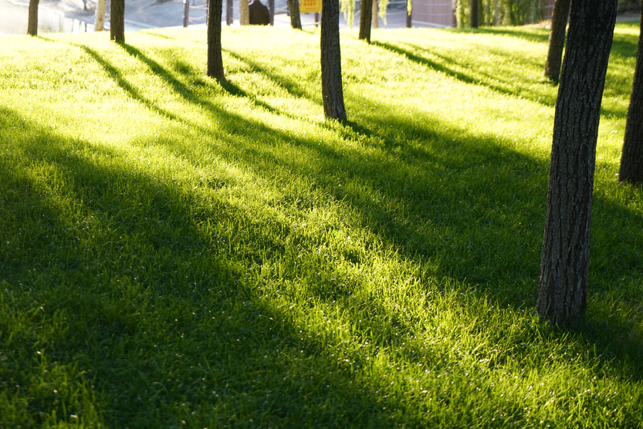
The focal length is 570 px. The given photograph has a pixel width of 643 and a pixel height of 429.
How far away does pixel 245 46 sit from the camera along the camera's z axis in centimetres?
1327

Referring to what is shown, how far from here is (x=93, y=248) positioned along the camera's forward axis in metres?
4.32

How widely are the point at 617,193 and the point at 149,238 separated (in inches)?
192

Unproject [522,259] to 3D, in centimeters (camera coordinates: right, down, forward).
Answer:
(166, 37, 475)

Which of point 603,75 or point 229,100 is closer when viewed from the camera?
point 603,75

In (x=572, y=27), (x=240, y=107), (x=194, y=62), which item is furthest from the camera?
(x=194, y=62)

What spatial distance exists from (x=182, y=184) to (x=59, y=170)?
1.18 m

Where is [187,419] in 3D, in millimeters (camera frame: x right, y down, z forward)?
(-666, 1022, 2865)

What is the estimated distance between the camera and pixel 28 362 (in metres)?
3.11

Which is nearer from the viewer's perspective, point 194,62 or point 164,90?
point 164,90

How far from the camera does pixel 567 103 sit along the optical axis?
3.75 meters

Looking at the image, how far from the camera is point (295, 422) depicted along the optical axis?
2930 mm

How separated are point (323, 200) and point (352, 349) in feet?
7.58

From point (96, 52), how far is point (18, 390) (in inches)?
389

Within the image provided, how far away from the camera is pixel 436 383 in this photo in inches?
128

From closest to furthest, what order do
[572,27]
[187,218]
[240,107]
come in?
1. [572,27]
2. [187,218]
3. [240,107]

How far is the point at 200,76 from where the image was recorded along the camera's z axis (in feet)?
34.2

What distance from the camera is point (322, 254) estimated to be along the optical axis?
4594 mm

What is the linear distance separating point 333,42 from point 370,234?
432 cm

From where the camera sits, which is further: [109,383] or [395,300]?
[395,300]

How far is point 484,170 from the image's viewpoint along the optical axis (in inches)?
263

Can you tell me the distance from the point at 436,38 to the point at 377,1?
5433 millimetres

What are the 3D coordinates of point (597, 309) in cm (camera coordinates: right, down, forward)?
(197, 68, 411)
